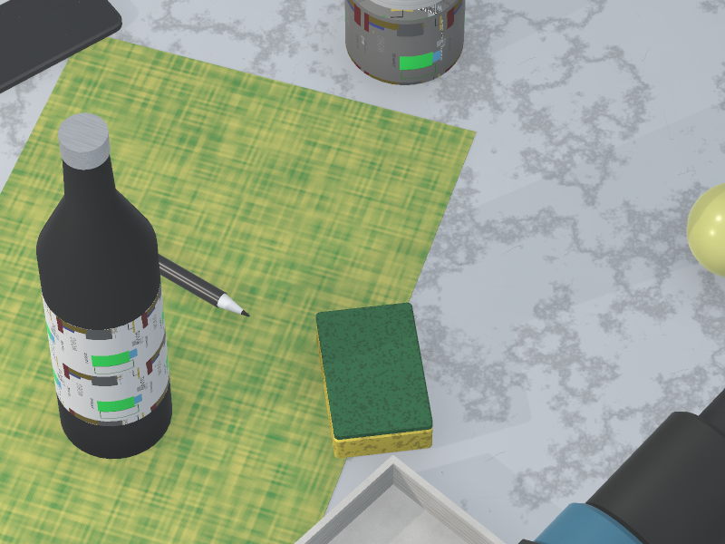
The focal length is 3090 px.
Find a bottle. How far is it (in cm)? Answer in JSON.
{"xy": [103, 305], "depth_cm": 192.3}
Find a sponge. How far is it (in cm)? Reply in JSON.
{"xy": [373, 380], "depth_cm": 206.7}
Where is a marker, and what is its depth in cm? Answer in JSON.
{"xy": [198, 286], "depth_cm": 213.5}
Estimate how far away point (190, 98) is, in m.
2.248
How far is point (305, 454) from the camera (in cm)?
206.7
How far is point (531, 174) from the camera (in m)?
2.208
